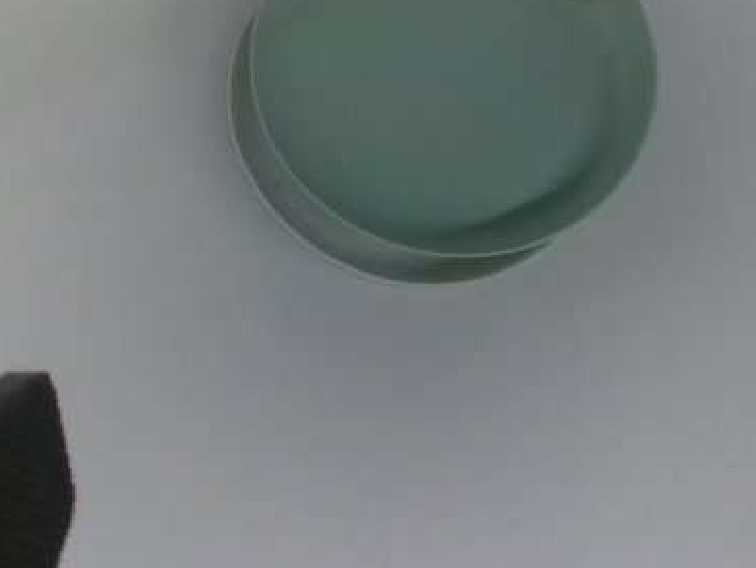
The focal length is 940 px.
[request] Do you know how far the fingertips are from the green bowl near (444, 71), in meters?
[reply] 0.381m
